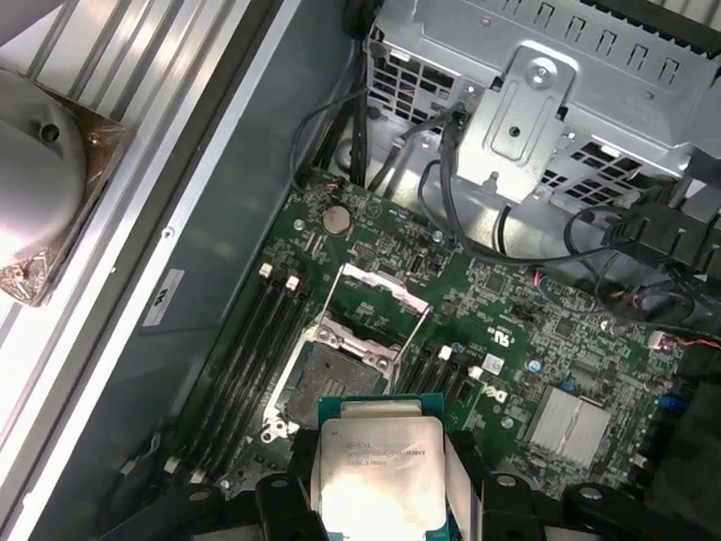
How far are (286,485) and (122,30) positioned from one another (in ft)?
1.331

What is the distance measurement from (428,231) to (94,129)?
272 mm

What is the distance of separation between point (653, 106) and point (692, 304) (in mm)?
142

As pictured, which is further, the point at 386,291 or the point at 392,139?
the point at 392,139

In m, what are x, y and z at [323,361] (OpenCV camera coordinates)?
(-0.024, 0.060, 0.315)

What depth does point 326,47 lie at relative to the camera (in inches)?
10.52

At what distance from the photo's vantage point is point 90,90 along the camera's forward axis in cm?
36.5

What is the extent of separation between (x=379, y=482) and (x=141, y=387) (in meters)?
0.151

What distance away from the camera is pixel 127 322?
174 millimetres

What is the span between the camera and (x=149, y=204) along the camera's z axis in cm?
17.6

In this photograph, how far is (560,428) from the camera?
0.992 ft

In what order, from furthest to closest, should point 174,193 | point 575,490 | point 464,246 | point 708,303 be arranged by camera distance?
point 464,246
point 708,303
point 174,193
point 575,490

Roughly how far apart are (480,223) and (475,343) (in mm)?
90

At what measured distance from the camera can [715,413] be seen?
0.265 m

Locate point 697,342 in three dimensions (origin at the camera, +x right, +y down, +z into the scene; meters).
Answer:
(0.227, 0.044, 0.295)

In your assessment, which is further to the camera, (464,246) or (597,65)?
(464,246)

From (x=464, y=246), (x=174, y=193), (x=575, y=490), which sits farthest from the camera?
(x=464, y=246)

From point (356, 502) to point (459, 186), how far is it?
248 millimetres

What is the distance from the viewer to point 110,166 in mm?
350

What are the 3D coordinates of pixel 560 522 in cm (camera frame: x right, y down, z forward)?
(4.7, 5.8, 10.3)

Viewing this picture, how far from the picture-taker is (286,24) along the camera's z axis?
0.182 m

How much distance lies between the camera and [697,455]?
26.1 cm

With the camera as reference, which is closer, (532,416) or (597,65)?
(597,65)
